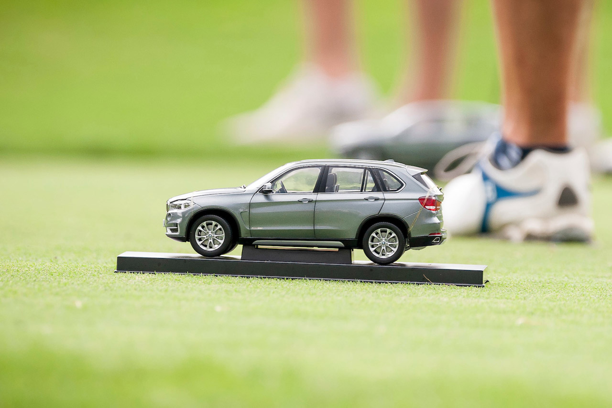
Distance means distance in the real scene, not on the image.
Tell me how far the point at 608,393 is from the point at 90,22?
56375 mm

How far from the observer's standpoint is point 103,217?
21406mm

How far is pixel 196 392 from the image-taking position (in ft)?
23.5

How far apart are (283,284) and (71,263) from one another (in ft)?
8.11

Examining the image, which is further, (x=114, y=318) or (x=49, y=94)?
(x=49, y=94)

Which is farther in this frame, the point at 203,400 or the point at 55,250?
the point at 55,250

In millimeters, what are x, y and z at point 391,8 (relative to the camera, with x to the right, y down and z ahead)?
(3873, -8835, 67375)

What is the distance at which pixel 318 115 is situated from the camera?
5009 centimetres

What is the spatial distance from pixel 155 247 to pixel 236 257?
387cm

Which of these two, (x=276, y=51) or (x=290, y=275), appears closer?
(x=290, y=275)

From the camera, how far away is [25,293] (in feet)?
34.4

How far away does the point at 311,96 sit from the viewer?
166ft

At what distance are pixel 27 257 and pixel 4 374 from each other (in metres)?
6.54

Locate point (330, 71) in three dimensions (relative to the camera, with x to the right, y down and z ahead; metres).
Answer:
(0.82, -4.49, 50.50)

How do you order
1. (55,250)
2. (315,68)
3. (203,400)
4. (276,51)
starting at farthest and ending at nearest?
(276,51), (315,68), (55,250), (203,400)

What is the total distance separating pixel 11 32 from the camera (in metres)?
60.0

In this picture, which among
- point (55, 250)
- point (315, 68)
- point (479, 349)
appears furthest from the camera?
point (315, 68)

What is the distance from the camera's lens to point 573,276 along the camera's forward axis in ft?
44.6

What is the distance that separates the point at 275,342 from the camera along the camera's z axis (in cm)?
846

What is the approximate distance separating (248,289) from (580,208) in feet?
26.2

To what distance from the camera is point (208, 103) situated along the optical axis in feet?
181

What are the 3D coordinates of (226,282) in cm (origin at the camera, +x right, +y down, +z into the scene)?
(-63, 62, 1181)

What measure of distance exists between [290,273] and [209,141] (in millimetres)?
37103
